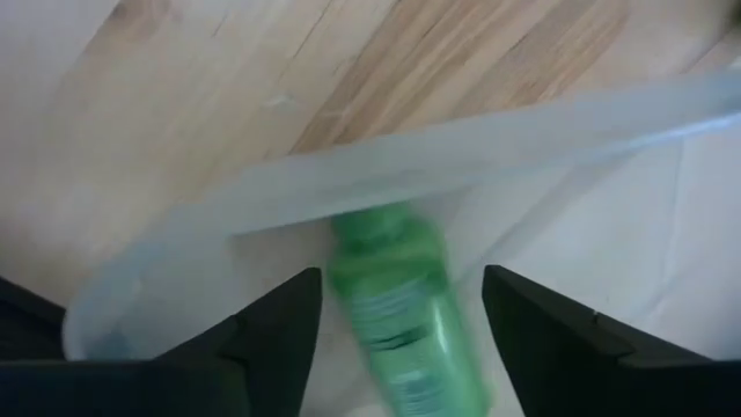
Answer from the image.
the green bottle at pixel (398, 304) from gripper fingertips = 0.9 cm.
